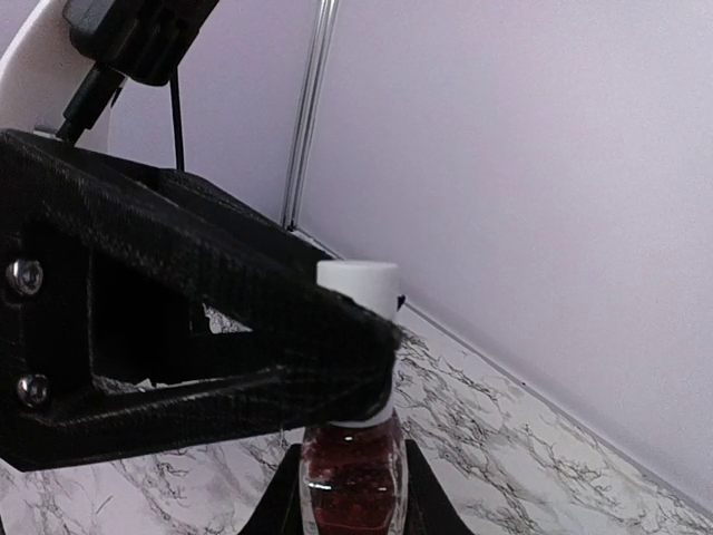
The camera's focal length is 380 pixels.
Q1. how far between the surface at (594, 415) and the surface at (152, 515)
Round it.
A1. Approx. 65 cm.

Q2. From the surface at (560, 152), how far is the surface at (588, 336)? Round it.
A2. Approx. 29 cm.

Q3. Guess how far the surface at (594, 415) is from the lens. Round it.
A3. Approx. 51 cm.

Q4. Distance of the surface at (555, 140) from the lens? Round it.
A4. Approx. 50 cm.

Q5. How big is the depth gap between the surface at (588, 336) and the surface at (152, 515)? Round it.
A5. Approx. 22 cm.

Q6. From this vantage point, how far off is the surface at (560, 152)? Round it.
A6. Approx. 50 cm.

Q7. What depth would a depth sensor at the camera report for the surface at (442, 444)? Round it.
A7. Approx. 45 cm.

